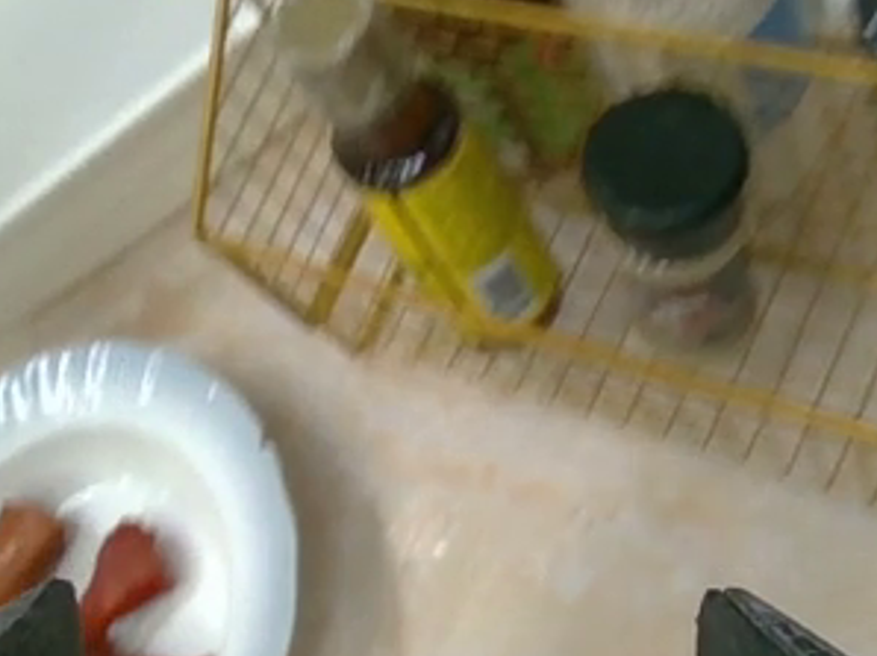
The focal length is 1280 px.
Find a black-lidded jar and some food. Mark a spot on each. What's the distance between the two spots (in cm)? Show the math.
Black-lidded jar: pixel (666, 151), depth ~ 31.0 cm
Food: pixel (19, 554), depth ~ 49.6 cm
Difference in the image plane ~ 24.6 cm
Depth difference = 49.6 - 31.0 = 18.6 cm
Straight-line distance = sqrt(difference in the image plane**2 + depth difference**2) = sqrt(24.6**2 + 18.6**2) = 30.8 cm
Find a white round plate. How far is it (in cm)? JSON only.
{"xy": [113, 436], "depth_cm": 49.8}
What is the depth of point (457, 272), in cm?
37.6
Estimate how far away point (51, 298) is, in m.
0.55
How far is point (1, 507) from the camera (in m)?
0.52
